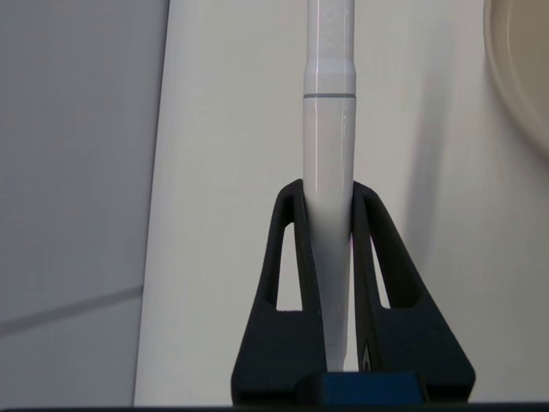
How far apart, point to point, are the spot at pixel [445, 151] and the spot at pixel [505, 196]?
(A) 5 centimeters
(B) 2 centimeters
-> A
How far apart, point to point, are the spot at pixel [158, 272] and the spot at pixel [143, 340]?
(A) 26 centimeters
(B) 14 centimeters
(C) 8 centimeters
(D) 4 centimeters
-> C
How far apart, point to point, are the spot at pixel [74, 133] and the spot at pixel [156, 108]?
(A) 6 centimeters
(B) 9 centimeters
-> B
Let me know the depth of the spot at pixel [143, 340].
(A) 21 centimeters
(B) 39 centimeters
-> B
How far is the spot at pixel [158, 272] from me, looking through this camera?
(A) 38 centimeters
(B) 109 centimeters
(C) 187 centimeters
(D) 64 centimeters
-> A
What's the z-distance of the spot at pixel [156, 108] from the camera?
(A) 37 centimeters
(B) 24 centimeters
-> A
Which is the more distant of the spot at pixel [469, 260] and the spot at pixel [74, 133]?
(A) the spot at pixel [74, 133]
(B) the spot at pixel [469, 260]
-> A
